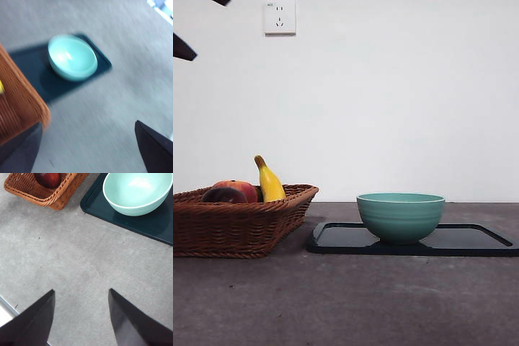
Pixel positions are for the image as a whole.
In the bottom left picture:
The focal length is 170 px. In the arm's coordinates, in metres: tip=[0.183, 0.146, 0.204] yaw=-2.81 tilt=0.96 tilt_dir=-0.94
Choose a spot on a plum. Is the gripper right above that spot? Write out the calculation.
Plum: at (47, 173)
Spot straight below the gripper: (125, 327)
Offset right in the picture: about -0.131 m
Offset up in the picture: about 0.335 m
Picture right, in the arm's axes = (cos(yaw), sin(yaw)) = (cos(-2.81), sin(-2.81)) = (-0.946, -0.326)
Picture up, in the arm's axes = (-sin(yaw), cos(yaw)) = (0.326, -0.946)
Move = offset right * picture right + offset up * picture up = -0.131 * (-0.946, -0.326) + 0.335 * (0.326, -0.946) = (0.233, -0.274) m
Goal = tip + move = (0.183, 0.146) + (0.233, -0.274) = (0.416, -0.128) m
Length of the move = sqrt(0.233^2 + (-0.274)^2) = 0.360 m
Lined up (within 0.02 m)? 0.360 >= 0.02, so no
